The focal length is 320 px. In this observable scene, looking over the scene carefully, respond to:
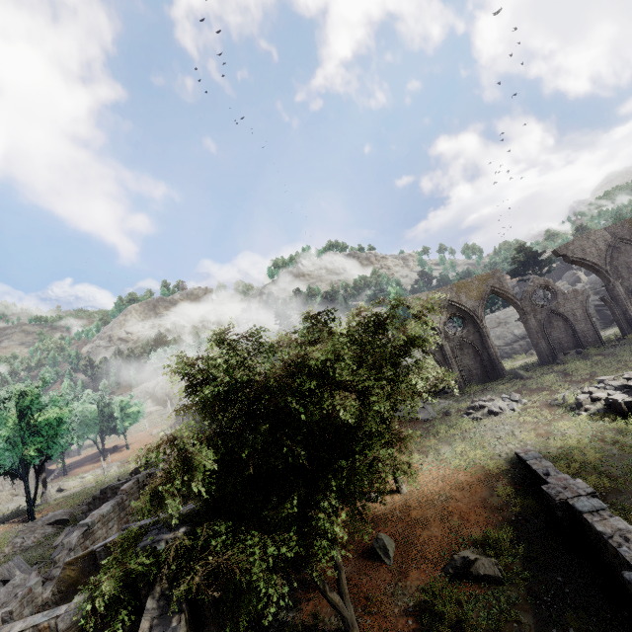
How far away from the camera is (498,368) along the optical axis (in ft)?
95.1

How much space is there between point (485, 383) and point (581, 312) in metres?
10.8

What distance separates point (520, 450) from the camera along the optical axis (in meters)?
15.9

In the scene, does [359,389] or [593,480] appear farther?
[593,480]

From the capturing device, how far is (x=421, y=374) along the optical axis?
57.5ft

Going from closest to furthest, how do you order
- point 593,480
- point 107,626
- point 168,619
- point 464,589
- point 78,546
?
point 168,619 → point 107,626 → point 464,589 → point 593,480 → point 78,546

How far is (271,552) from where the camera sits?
6.84 metres

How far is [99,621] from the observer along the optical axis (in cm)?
652

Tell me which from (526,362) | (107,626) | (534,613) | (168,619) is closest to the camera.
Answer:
(168,619)

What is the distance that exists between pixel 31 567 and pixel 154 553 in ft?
63.4

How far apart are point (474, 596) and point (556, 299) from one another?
27.6 m

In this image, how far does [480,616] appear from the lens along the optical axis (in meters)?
9.22

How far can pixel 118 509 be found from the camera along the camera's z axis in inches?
758

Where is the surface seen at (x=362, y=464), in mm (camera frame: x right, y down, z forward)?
(1259, 3990, 8484)

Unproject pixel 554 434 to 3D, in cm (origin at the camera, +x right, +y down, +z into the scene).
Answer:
(1287, 637, 1705)

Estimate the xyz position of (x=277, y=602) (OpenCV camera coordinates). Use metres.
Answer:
(-1.40, 10.60, 11.67)

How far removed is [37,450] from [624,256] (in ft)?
174

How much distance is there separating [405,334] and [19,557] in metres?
25.9

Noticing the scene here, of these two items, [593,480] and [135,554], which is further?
[593,480]

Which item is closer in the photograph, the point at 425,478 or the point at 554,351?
the point at 425,478

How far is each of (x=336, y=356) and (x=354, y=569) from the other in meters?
9.71

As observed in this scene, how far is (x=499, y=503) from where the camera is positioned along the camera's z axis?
43.9 feet

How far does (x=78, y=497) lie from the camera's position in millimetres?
28359
